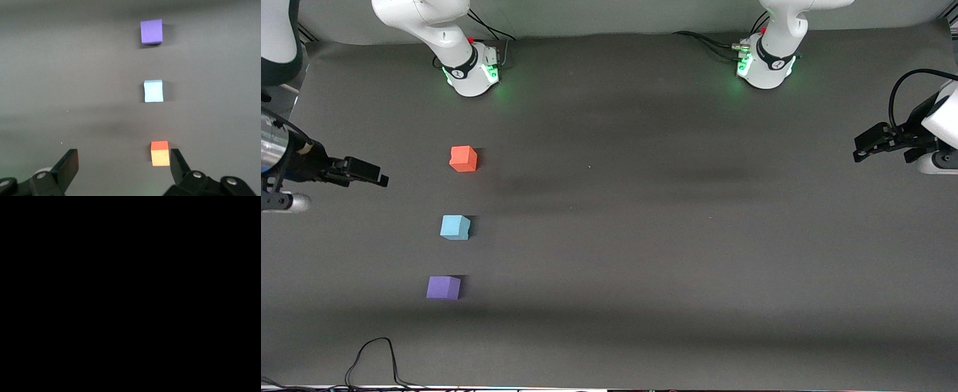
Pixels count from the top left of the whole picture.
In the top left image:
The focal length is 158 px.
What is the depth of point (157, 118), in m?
0.58
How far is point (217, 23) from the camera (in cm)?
47.7
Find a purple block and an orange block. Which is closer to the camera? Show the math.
Purple block: at (151, 31), depth ≈ 45.7 cm
Orange block: at (160, 153), depth ≈ 54.5 cm
Depths: 45.7 < 54.5
Closer: purple block
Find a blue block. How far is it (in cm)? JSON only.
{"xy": [153, 91], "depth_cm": 49.6}
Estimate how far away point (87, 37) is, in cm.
54.6
